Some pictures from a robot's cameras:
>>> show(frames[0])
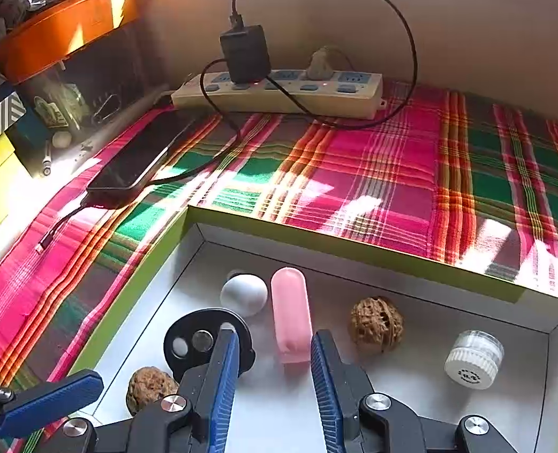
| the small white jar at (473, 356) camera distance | 4.7 in |
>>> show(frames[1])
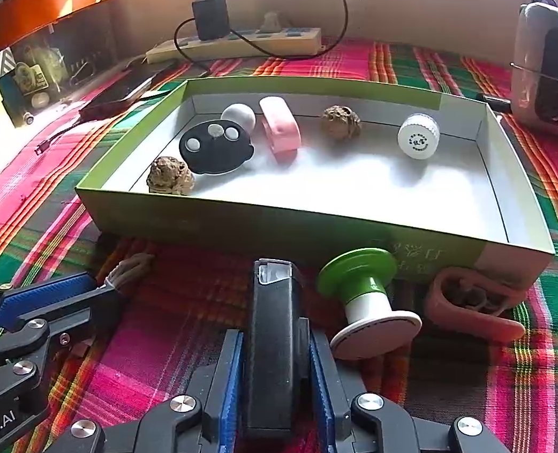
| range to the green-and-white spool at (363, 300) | 4.3 in |
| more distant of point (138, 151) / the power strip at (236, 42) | the power strip at (236, 42) |
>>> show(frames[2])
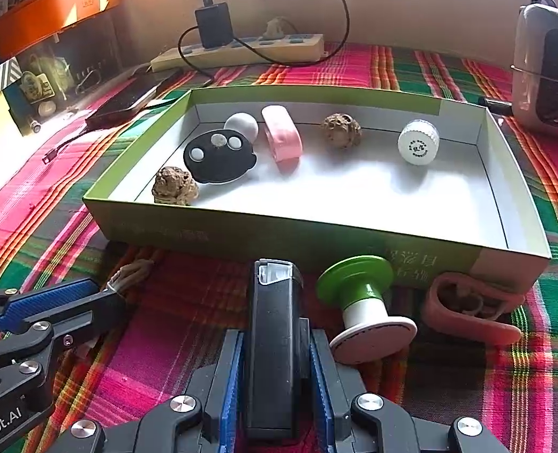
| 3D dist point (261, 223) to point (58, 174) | 10.0 in |
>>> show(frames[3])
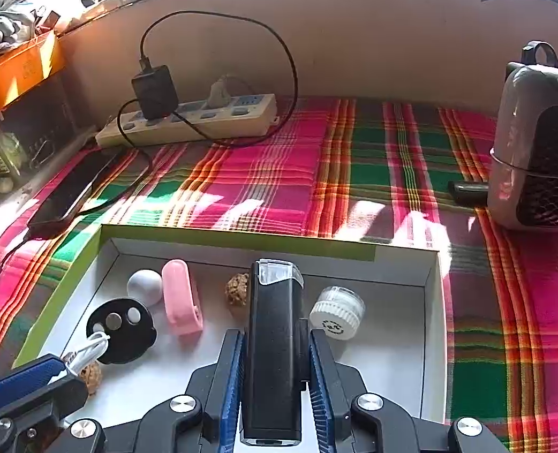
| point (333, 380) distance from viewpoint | 3.4 in |
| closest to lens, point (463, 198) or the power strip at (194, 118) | point (463, 198) |
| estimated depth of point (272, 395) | 3.6 in |
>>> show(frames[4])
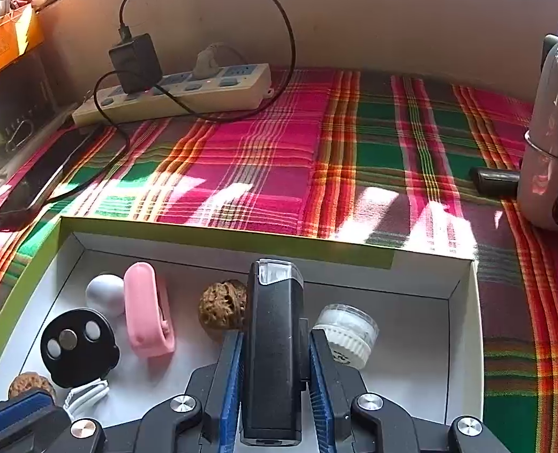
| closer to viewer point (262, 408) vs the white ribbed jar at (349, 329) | point (262, 408) |
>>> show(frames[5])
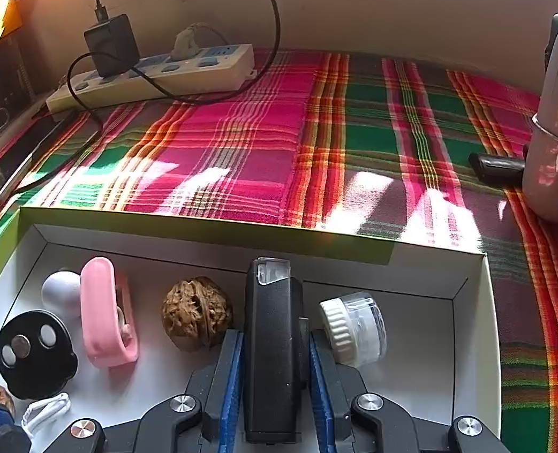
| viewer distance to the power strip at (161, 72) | 11.4 in |
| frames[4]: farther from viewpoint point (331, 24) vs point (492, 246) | point (331, 24) |
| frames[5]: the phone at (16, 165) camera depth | 9.3 in |
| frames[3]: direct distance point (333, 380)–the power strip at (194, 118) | 14.4 in |
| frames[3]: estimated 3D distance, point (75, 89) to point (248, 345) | 23.9 in |
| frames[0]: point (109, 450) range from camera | 2.3 in |
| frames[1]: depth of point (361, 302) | 4.3 in |
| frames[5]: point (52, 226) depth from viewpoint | 6.3 in |
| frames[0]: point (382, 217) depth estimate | 8.7 in |
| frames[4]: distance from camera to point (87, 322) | 5.7 in |
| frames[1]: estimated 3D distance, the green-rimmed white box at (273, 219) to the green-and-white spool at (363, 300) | 1.9 in |
